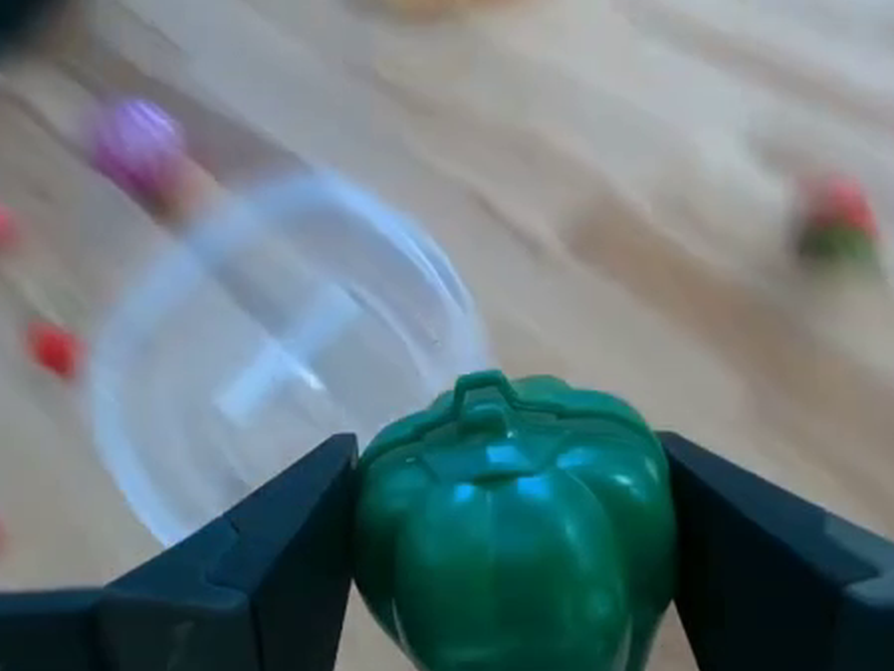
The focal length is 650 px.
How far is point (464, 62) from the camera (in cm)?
39.7
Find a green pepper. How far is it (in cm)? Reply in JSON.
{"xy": [514, 526], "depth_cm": 7.7}
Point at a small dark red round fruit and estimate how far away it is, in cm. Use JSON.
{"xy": [50, 341], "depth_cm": 38.9}
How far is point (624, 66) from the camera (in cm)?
36.6
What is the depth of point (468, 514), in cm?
7.9
